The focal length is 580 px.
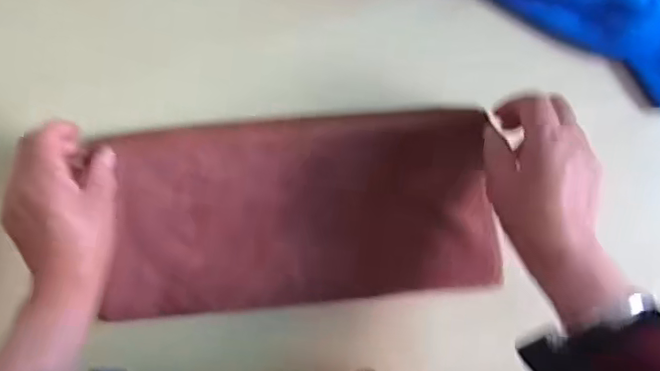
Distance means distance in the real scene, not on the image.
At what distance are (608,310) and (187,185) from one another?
1.051 feet

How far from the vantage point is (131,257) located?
1.528ft

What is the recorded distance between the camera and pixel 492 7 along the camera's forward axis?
52.9cm

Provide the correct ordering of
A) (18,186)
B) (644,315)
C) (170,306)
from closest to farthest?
1. (644,315)
2. (18,186)
3. (170,306)

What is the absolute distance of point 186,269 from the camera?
46.4 centimetres

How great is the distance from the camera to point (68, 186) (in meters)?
0.408

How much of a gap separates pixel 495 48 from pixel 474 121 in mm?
114

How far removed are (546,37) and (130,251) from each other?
0.404 m

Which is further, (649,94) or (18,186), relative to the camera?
(649,94)

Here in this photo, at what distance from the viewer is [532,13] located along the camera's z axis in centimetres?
52.0

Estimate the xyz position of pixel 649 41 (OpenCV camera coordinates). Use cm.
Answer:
(25.8, -11.6, 49.8)

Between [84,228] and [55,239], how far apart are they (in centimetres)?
2.2

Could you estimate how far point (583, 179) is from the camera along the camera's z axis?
41.0cm

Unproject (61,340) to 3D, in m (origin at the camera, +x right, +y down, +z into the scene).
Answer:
(-0.183, 0.106, 0.379)

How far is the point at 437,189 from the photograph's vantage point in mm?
464

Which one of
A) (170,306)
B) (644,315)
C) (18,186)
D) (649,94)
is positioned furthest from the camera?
(649,94)

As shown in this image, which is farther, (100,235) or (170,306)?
(170,306)

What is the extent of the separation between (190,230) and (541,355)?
282 mm

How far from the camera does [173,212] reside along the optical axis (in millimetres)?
475

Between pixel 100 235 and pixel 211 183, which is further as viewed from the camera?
pixel 211 183

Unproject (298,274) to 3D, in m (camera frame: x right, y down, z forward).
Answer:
(-0.026, 0.072, 0.462)

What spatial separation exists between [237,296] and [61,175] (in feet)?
0.532

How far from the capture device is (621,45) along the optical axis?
502 mm
